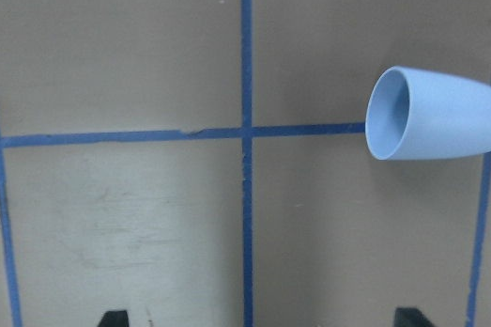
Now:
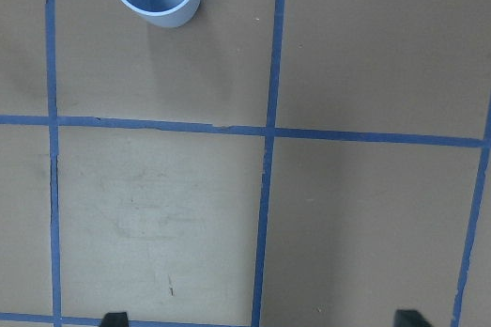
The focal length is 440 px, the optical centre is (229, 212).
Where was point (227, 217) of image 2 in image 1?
[207, 234]
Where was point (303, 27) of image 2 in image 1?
[273, 10]
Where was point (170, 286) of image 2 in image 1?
[149, 317]
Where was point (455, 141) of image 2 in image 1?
hidden
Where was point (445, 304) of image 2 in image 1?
[459, 307]
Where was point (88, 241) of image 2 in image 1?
[51, 277]
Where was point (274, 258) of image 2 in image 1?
[265, 275]
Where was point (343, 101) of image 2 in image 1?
[325, 90]
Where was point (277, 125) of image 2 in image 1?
[254, 124]
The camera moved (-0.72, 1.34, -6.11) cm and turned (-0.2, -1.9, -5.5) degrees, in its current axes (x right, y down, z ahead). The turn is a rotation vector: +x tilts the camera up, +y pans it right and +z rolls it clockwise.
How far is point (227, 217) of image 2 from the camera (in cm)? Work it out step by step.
Match in image 1: (207, 234)
Lens distortion: small
With the camera's turn undone = (207, 234) rotated by (0.2, 1.9, 5.5) degrees = (220, 231)
Parallax in y = 231 - 217 = 14 px
Pixels from centre = 231 - 212 = 19 px
Depth = (focal length * move down - pixels from centre * move ahead) / parallax = (440 * 1.34 - 19 * (-6.11)) / 14 = (589.6 - (-116.09)) / 14 = 705.69 / 14 = 50.4 cm
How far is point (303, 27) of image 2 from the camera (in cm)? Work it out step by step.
Match in image 1: (273, 10)
Lens distortion: small
With the camera's turn undone = (273, 10) rotated by (0.2, 1.9, 5.5) degrees = (307, 13)
Parallax in y = 13 - 27 = -14 px
Pixels from centre = 13 - 212 = -199 px
Depth = (focal length * move down - pixels from centre * move ahead) / parallax = (440 * 1.34 - (-199) * (-6.11)) / (-14) = (589.6 - 1215.89) / (-14) = -626.29 / (-14) = 44.7 cm
